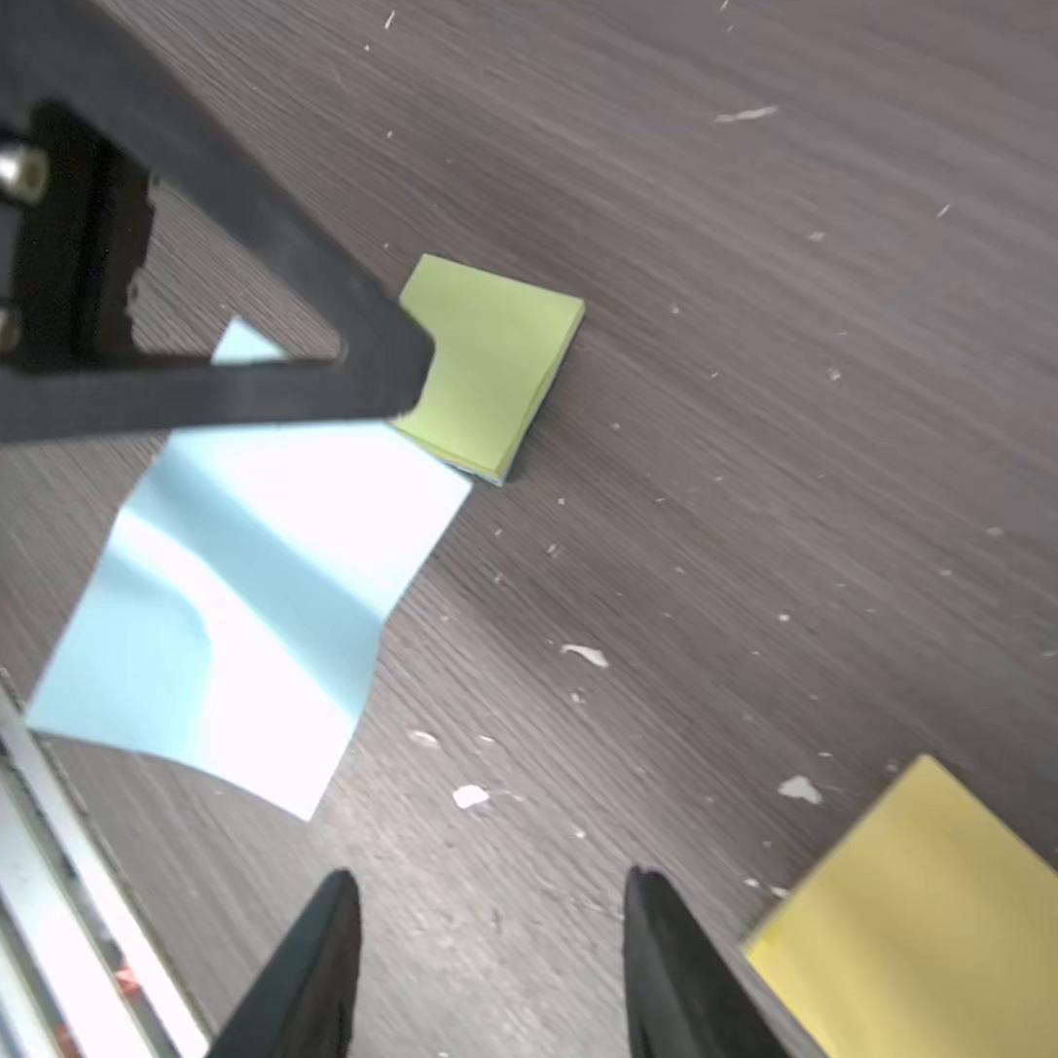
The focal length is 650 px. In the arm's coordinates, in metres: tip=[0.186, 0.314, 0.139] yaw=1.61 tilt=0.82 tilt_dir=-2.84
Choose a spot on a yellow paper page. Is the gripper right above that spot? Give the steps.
Yellow paper page: pixel (942, 963)
Spot straight below the gripper: (610, 829)
Offset right in the image ≈ 0.087 m
Offset up in the image ≈ -0.028 m
Image right, in the arm's axes = (cos(yaw), sin(yaw)) = (cos(1.61), sin(1.61)) = (-0.039, 0.999)
Image up, in the arm's axes = (-sin(yaw), cos(yaw)) = (-0.999, -0.039)
Move = offset right × image right + offset up × image up = 0.087 × (-0.039, 0.999) + (-0.028) × (-0.999, -0.039) = (0.025, 0.088) m
Goal = tip + move = (0.186, 0.314) + (0.025, 0.088) = (0.211, 0.402) m
Length of the move = √(0.025² + 0.088²) = 0.091 m
Lined up (within 0.02 m)? 0.091 ≥ 0.02, so no
